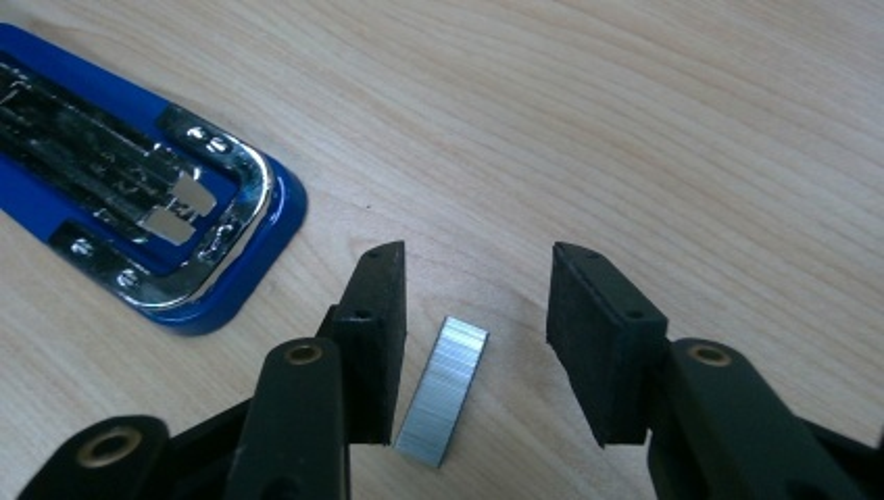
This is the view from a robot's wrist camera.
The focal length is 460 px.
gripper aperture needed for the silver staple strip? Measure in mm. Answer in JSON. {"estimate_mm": 11}
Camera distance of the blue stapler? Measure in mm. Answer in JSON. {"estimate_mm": 112}
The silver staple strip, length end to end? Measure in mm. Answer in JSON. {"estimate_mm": 34}
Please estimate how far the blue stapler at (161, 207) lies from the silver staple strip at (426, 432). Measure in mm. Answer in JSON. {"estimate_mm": 86}
